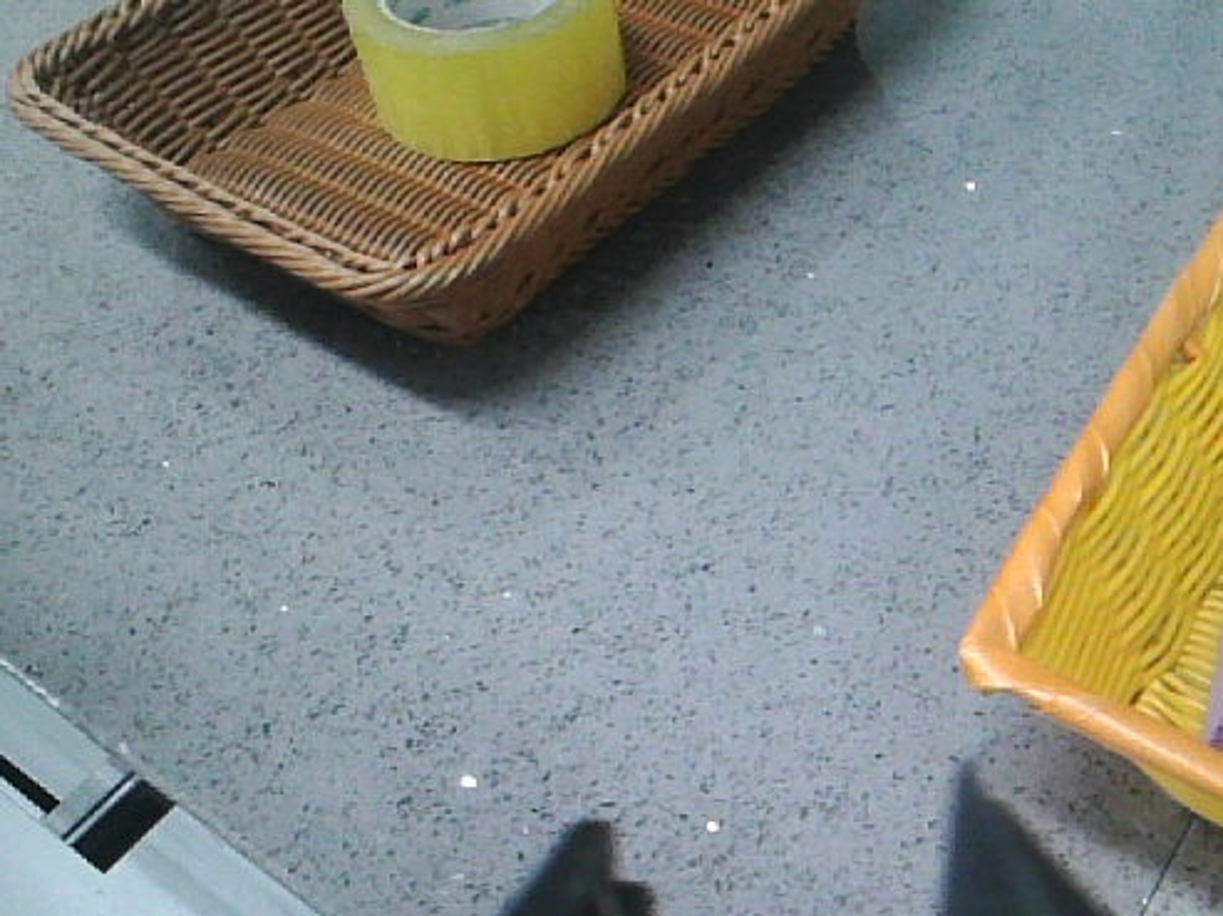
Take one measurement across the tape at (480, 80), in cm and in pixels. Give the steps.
True size ≈ 10.5 cm
Edge pixels: (368, 80), (623, 80)
Size in pixels = 623 − 368 = 255 px
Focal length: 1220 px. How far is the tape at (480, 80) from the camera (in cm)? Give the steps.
Depth = focal length × true size / size in pixels = 1220 × 10.5 / 255 = 50.2 cm
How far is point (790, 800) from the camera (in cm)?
34.5
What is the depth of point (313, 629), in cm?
39.2
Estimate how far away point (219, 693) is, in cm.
37.8
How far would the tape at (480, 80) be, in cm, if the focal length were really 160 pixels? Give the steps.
Depth = focal length × true size / size in pixels = 160 × 10.5 / 255 = 6.6 cm
